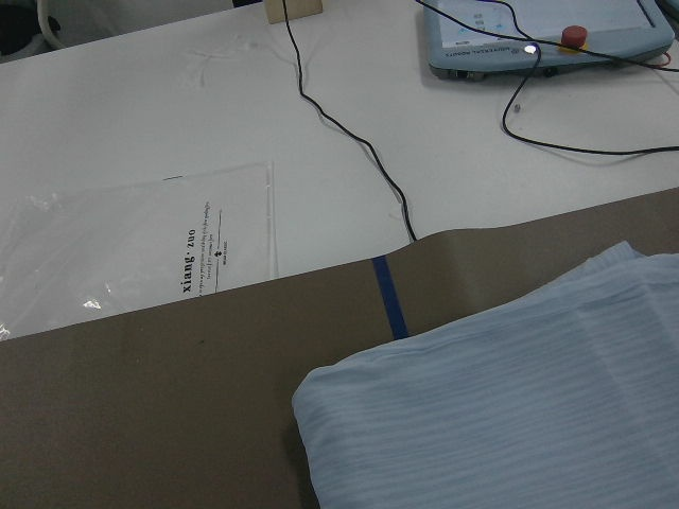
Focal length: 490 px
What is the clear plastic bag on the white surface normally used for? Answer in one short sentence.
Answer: It is normally used to package or hold items.
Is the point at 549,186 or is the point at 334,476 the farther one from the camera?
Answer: the point at 549,186
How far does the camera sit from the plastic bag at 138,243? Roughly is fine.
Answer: 553 mm
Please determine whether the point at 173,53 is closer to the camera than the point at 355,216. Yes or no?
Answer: no
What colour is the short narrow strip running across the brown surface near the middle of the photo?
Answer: Dark blue
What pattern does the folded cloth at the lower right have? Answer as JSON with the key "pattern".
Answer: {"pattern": "fine parallel stripes"}
